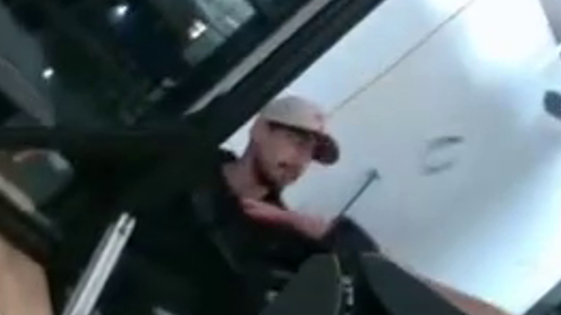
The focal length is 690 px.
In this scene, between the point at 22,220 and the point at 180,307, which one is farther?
the point at 180,307

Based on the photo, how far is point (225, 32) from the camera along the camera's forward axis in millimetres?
3290

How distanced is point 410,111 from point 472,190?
53.1cm

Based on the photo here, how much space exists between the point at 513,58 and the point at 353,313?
3501 mm

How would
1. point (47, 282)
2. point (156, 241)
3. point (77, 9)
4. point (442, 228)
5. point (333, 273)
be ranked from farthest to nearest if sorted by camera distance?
point (442, 228)
point (77, 9)
point (156, 241)
point (47, 282)
point (333, 273)

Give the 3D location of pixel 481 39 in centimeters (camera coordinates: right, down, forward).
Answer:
(95.7, -56.7, 332.4)

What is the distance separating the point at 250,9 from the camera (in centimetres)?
329.5

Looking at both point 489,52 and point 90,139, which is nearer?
point 90,139

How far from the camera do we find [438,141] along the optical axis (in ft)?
11.244

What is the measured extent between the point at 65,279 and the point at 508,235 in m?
3.130

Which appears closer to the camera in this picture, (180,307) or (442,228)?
(180,307)

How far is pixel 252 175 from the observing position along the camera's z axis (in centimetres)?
171.3

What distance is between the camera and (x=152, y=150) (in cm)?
81.1

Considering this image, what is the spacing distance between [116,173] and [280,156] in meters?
0.845

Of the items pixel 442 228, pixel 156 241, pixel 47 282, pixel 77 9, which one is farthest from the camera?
pixel 442 228

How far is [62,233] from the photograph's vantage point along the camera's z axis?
2.770ft

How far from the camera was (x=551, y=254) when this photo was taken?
142.81 inches

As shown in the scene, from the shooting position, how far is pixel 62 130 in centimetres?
77.9

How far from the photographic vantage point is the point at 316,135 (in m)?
1.685

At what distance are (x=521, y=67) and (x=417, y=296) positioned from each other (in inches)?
139.36

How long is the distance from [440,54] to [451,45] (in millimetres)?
64

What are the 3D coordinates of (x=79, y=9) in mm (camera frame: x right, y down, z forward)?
(-933, -688, 3186)

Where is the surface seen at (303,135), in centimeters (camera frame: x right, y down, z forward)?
(5.5, -5.4, 167.5)
